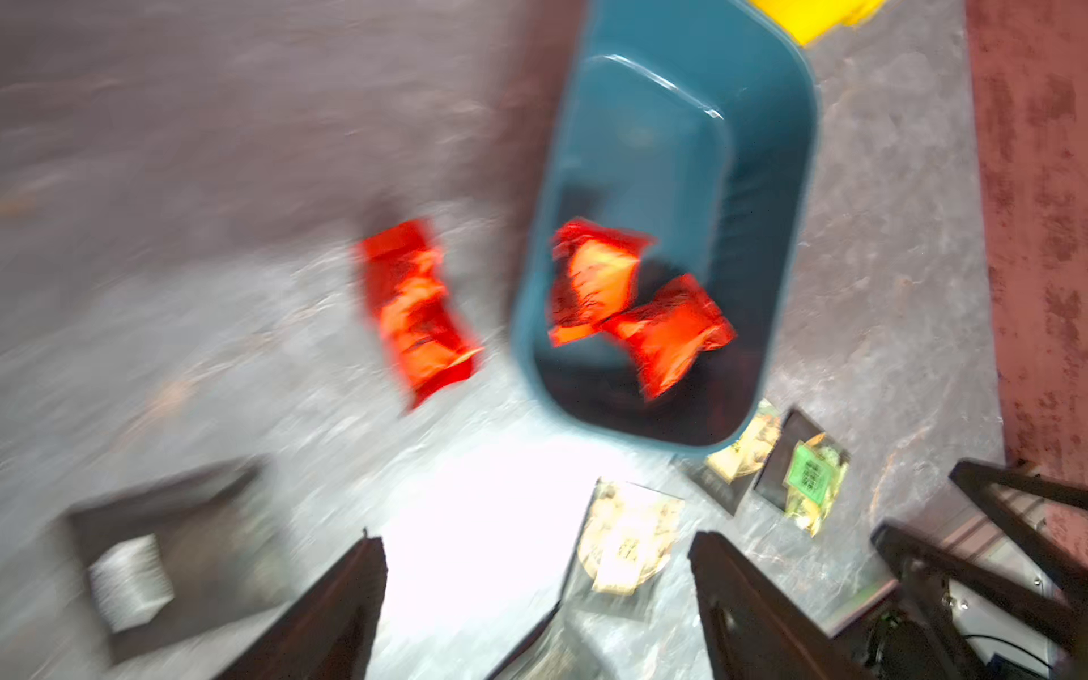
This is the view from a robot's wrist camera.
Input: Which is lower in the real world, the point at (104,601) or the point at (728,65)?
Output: The point at (104,601).
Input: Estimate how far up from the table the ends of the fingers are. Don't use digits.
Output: One hundred fifty-six millimetres.
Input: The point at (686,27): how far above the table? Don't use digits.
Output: Forty-two millimetres.
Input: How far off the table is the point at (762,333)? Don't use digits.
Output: Sixty millimetres.
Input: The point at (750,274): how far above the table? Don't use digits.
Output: Forty-one millimetres.
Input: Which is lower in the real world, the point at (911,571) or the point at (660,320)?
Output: The point at (660,320).
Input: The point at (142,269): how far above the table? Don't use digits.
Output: Zero millimetres.
